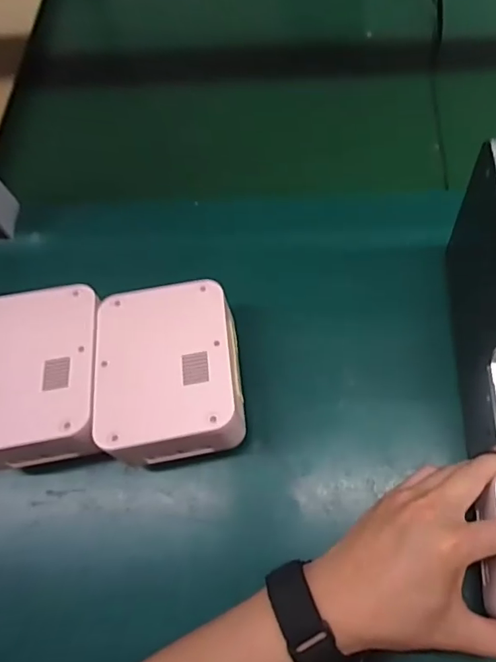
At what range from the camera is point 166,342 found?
0.391 metres

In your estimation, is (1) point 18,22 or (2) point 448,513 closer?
(2) point 448,513

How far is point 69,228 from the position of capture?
52.8 centimetres

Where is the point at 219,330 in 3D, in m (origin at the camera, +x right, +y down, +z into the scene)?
(-0.017, 0.001, 0.386)

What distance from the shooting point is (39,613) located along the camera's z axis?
1.532ft

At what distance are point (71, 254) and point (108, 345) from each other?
0.159 m

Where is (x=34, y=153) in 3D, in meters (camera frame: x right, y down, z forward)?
(-0.201, -0.169, 0.550)

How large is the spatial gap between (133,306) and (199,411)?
10.9 centimetres

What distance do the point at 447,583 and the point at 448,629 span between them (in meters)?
0.035

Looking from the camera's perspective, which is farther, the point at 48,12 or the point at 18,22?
the point at 18,22

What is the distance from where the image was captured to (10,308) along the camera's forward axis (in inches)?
17.08

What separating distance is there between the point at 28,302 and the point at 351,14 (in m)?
0.616

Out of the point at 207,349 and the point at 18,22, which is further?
the point at 18,22

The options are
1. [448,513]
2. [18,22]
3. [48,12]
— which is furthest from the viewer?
[18,22]

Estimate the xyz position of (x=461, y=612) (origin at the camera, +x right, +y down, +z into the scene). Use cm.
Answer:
(12.6, 16.8, 27.0)

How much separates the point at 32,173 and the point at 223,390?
0.316m

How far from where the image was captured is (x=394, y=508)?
29.6 centimetres

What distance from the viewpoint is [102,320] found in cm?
41.4

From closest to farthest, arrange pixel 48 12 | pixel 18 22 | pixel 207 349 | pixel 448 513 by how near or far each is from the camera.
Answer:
pixel 448 513, pixel 207 349, pixel 48 12, pixel 18 22

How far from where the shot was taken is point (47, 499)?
1.360 feet

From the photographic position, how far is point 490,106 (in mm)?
623

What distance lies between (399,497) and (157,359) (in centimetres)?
19.9

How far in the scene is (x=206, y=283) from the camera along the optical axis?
0.416 m
